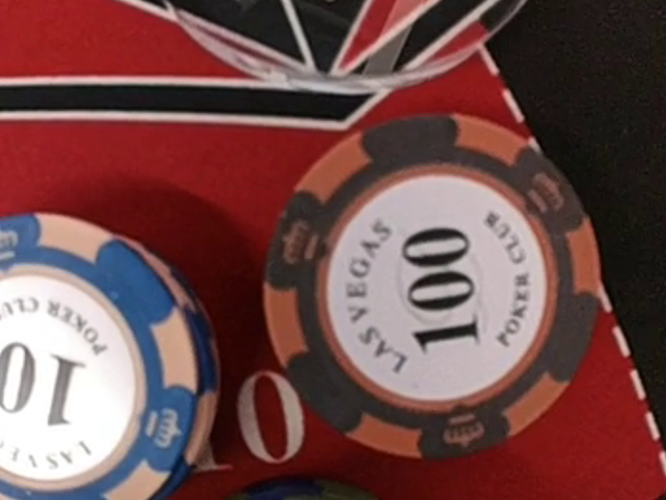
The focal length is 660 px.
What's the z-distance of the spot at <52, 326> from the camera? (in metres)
0.072 metres
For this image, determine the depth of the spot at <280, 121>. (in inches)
3.5 inches
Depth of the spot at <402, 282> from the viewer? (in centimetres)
7.4 centimetres
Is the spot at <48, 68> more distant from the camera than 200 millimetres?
Nope
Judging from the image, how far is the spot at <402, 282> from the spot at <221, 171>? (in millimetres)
31 millimetres
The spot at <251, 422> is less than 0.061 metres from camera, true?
Nope
